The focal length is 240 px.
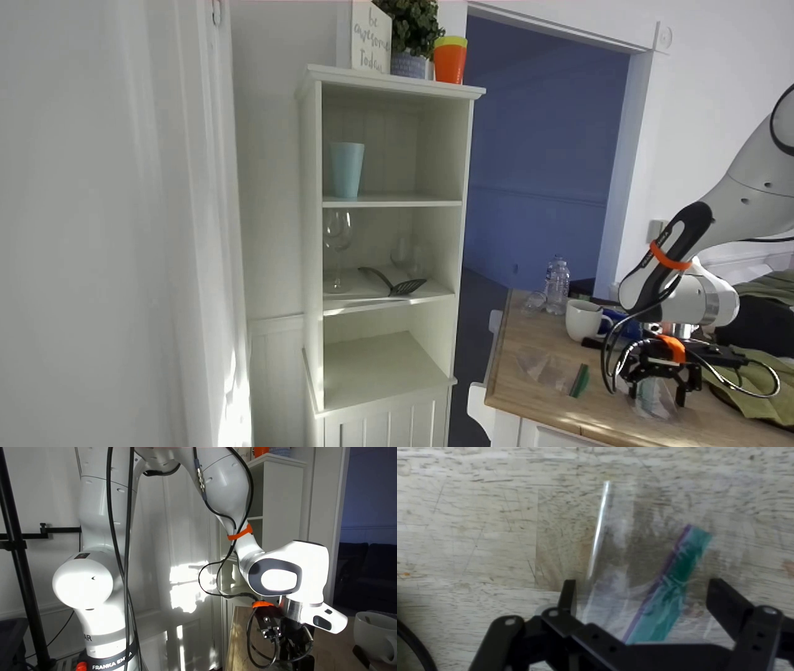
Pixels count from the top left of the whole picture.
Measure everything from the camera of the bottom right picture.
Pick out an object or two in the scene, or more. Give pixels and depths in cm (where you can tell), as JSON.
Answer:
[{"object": "transparent ziploc bag", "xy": [643, 558]}, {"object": "wooden table", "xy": [465, 521], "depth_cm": 14.8}]

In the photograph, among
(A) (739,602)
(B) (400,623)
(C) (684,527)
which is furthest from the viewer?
(B) (400,623)

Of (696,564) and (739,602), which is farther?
(696,564)

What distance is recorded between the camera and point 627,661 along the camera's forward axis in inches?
3.00

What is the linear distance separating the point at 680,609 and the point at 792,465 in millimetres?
103

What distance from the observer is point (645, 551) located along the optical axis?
151mm

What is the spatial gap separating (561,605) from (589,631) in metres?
0.035

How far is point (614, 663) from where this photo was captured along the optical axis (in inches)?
3.01

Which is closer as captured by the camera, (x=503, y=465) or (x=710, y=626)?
(x=503, y=465)

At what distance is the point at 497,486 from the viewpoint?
14.2 cm

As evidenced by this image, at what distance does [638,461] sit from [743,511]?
0.226 feet

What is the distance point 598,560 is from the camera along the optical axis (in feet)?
0.501

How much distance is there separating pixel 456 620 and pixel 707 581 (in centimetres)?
17.0

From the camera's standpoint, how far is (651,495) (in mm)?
141

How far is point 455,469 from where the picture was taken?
0.460 ft

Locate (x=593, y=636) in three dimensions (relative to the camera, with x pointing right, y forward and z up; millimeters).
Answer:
(-1, 90, -29)

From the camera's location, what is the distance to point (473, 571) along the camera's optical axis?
157 mm

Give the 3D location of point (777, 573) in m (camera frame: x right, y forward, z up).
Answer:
(0.114, 0.153, -0.009)
